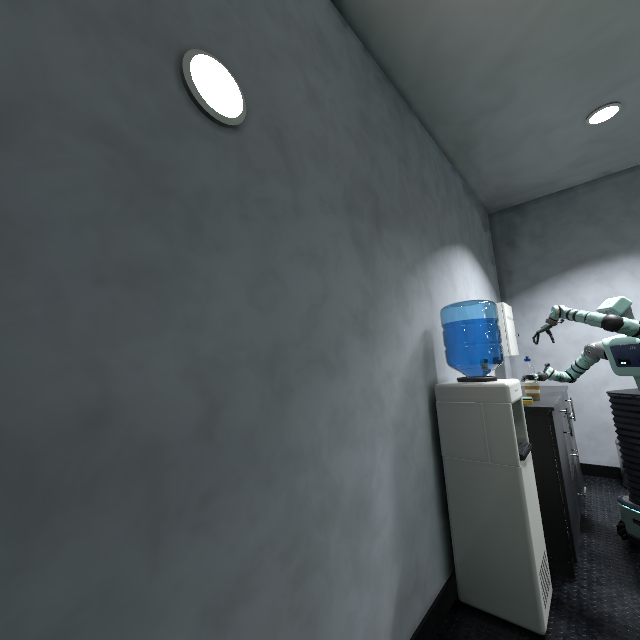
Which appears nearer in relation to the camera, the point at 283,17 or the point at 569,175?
the point at 283,17

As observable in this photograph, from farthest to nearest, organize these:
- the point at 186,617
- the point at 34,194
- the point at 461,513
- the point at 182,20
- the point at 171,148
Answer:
the point at 461,513
the point at 182,20
the point at 171,148
the point at 186,617
the point at 34,194

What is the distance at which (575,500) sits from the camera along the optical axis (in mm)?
1876

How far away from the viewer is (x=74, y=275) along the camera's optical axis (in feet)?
1.740

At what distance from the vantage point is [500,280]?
11.112ft

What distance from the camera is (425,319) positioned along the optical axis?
168.2cm

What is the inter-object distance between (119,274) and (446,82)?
2121 mm

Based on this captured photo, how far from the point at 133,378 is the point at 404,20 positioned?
6.339 feet

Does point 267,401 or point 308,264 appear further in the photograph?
point 308,264

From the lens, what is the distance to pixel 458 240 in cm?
242.0

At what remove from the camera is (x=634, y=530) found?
5.573 ft

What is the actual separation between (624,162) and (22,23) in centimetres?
392.5

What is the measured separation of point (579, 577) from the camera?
1.533 m

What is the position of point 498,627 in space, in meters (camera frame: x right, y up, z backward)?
(0.732, -1.262, -1.276)

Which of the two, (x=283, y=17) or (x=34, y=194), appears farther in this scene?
(x=283, y=17)

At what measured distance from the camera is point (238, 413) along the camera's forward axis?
2.400 ft

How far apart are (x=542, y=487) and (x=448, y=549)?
61.3 cm

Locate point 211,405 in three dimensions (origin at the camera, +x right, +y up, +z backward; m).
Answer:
(-0.238, -0.188, -0.683)

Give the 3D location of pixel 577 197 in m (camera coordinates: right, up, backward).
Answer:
(2.492, 1.185, -3.010)

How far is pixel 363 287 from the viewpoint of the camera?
124.2 cm

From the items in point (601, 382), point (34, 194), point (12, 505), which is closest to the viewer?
point (12, 505)

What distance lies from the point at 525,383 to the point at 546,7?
6.295 ft

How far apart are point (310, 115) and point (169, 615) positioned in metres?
1.424
